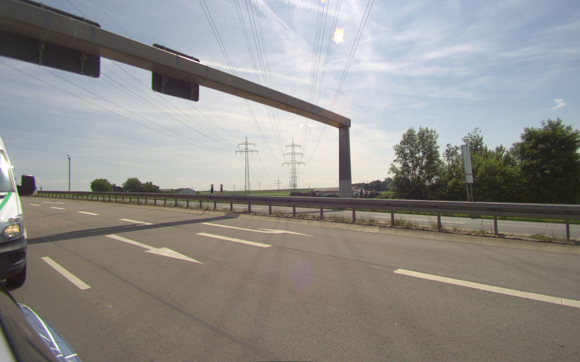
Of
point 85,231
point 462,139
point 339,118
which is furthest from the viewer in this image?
point 462,139

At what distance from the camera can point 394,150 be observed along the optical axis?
1495 inches

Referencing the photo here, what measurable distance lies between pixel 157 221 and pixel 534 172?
35.3 meters

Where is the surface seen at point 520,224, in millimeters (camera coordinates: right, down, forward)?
(9436, 1756, 12122)

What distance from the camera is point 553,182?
29.6 meters

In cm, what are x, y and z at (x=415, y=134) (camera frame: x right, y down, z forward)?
(1601, -542, 3722)

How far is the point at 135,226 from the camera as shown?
426 inches

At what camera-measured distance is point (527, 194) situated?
29.7 m

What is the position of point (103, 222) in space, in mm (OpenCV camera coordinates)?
(-7275, 1668, 12048)

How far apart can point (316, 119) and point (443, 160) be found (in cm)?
2721

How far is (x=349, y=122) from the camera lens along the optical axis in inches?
870

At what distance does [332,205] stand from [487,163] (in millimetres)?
28385

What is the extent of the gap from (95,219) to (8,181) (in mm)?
9872

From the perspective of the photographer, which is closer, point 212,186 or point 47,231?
point 47,231

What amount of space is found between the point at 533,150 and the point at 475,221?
2676 centimetres

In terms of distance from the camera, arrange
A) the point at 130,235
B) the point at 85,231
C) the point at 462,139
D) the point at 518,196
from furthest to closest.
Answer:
1. the point at 462,139
2. the point at 518,196
3. the point at 85,231
4. the point at 130,235

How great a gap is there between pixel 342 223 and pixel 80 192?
102ft

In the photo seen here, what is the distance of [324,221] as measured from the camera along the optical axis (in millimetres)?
10221

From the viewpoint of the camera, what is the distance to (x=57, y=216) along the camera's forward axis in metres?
15.1

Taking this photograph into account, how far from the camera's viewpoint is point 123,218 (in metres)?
13.6

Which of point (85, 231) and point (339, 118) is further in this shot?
point (339, 118)

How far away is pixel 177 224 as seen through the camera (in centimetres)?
1115

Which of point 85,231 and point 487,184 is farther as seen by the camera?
point 487,184
